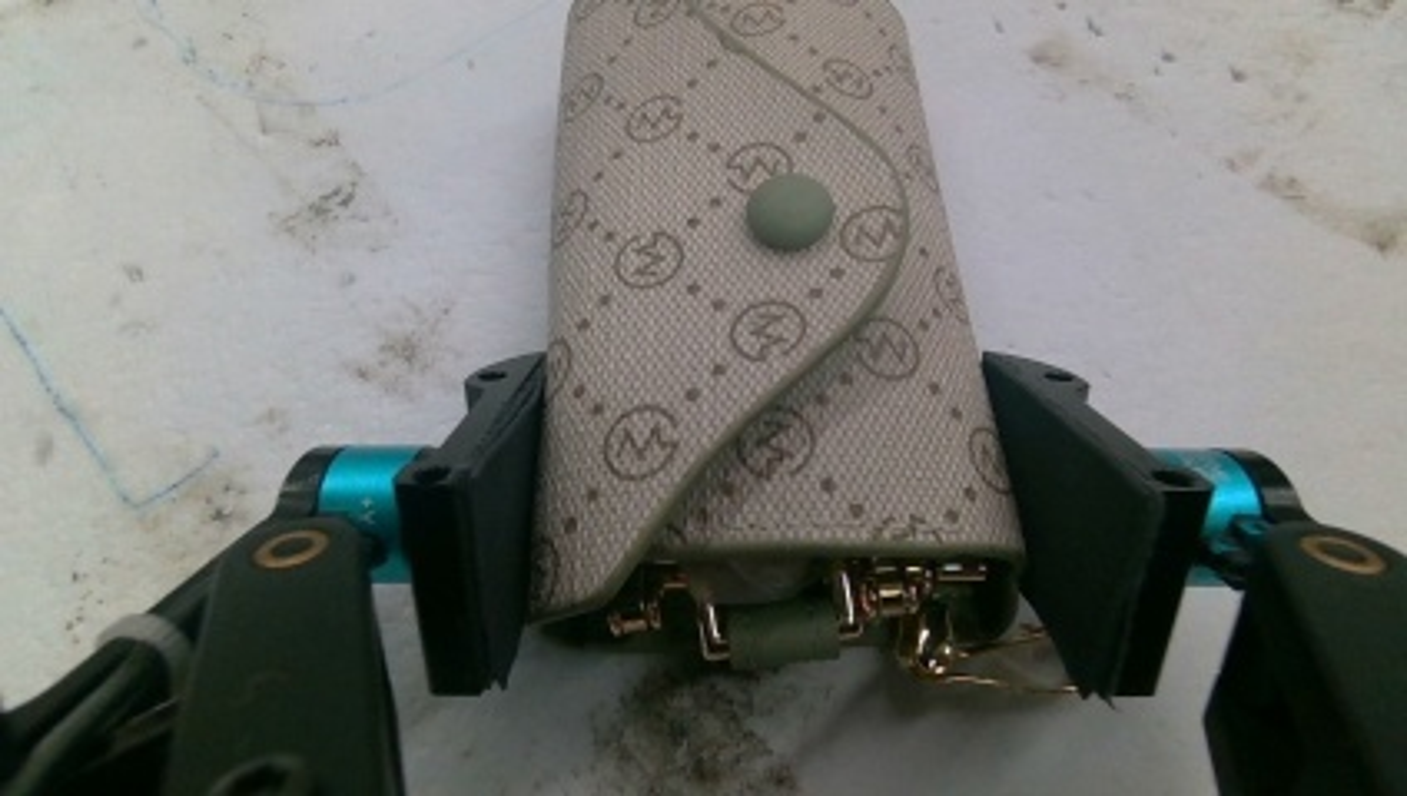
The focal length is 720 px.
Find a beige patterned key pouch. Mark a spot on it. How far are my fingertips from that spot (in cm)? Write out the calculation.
Where the fingertips would meet: at (765, 445), depth ≈ 11.4 cm
Beige patterned key pouch: at (774, 472), depth ≈ 8.0 cm
Forward = object depth − fingertip depth = 8.0 − 11.4 = -3.4 cm
Right of the fingertips ≈ -0.2 cm
Down from the fingertips ≈ 0.1 cm
Distance = √(forward² + right² + down²) = √((-3.4)² + (-0.2)² + 0.1²) = 3.4 cm
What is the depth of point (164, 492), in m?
0.106
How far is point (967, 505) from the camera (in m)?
0.080
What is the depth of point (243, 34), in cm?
15.6
